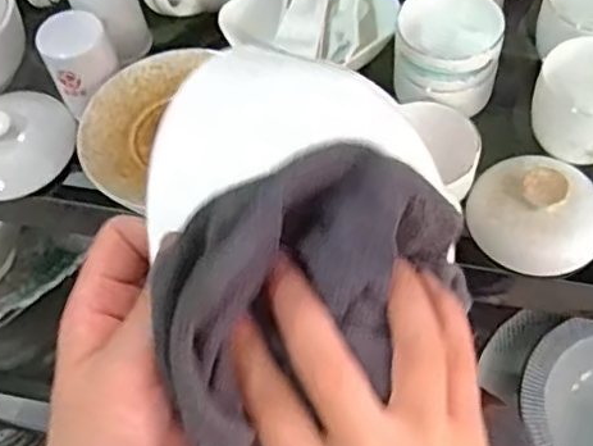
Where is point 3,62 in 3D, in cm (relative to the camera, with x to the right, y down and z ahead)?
(-22.7, -12.4, 57.4)

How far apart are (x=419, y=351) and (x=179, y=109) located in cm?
13.9

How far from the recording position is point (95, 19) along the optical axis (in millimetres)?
541

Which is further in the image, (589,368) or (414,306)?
(589,368)

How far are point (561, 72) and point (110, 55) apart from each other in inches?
12.65

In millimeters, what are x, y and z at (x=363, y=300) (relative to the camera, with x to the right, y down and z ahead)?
(24, 27, 254)

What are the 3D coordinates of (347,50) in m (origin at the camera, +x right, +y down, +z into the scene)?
(0.038, -0.127, 0.538)

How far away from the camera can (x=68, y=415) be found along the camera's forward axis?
0.26m

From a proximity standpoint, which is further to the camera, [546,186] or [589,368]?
[589,368]

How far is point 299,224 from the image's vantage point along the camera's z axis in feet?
0.85

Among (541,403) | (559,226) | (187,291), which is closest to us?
(187,291)

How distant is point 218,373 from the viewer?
24.8cm

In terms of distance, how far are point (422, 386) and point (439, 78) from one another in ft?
1.00

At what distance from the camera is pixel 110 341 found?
0.857ft

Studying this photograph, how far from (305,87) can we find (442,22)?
0.773 feet

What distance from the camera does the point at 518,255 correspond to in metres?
0.47

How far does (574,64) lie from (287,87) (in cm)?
24.4

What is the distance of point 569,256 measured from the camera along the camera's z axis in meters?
0.47

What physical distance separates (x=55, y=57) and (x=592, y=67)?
371mm

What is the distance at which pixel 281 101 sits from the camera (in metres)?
0.34

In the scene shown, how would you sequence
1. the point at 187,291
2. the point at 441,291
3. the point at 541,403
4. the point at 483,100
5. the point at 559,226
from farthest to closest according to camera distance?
the point at 541,403
the point at 483,100
the point at 559,226
the point at 441,291
the point at 187,291

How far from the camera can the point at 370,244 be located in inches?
9.87

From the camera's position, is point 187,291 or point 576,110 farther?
point 576,110
